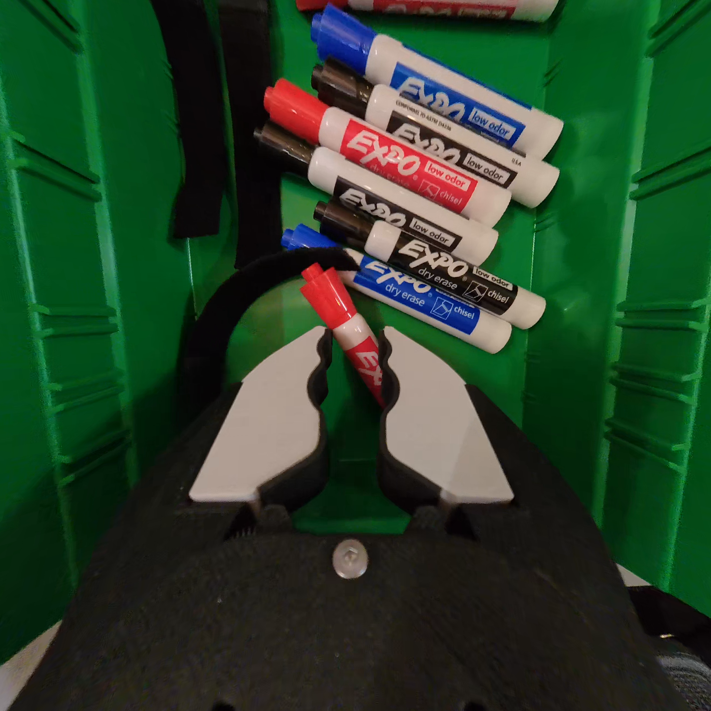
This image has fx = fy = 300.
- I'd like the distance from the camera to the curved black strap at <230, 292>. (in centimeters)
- Around 14.9 centimeters.
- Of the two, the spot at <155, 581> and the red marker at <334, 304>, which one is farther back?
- The red marker at <334, 304>.
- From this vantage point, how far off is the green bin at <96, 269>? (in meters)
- Around 0.106 meters.
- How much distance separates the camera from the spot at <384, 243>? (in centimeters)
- Around 14.1 centimeters.
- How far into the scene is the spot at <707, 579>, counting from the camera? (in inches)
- Around 3.6 inches.
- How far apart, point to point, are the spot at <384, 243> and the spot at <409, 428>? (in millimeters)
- Around 95 millimeters.
